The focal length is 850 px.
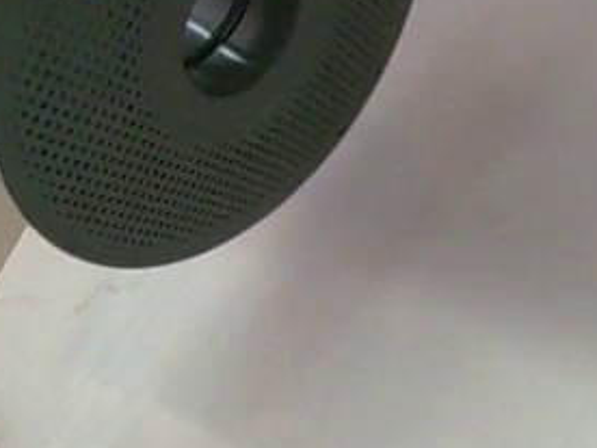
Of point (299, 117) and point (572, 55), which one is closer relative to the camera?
point (299, 117)

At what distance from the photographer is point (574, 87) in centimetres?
39.7

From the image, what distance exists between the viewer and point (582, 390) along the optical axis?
32.3 cm

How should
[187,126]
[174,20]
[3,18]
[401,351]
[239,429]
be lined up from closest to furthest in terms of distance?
[3,18], [174,20], [187,126], [401,351], [239,429]

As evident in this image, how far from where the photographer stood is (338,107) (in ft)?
1.160

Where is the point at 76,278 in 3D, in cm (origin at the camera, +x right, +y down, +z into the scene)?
(-16.2, 4.0, 62.6)

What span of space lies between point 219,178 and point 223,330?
0.179 m

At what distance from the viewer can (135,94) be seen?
0.271m

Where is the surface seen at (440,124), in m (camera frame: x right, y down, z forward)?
(0.074, -0.051, 0.445)

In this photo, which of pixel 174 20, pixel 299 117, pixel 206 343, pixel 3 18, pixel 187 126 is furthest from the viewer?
pixel 206 343

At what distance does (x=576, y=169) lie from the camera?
374 mm

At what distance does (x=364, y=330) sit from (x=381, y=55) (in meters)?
0.135

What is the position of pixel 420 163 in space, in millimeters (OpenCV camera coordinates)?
(63, -31, 441)

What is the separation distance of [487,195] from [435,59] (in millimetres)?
105

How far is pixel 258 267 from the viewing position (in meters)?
0.490

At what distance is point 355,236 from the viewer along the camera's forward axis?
448mm

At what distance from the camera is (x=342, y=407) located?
1.309 ft

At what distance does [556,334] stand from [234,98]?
0.525 feet

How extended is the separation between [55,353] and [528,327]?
1.203ft

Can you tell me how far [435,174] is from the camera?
43.0cm

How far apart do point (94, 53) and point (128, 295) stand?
1.097 feet

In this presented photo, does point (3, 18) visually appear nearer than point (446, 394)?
Yes
